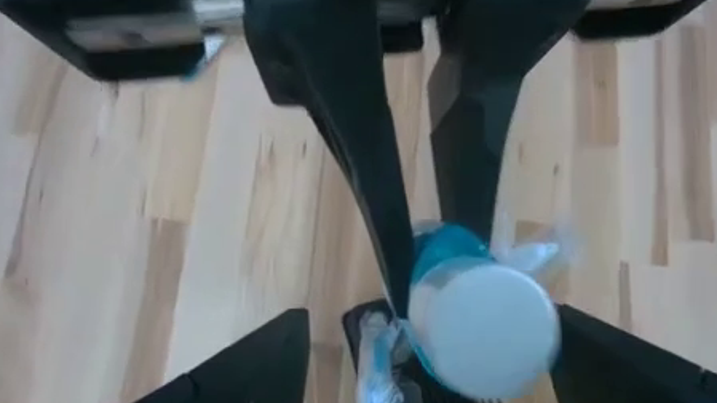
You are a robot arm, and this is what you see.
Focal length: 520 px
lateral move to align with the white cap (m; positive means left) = -0.007
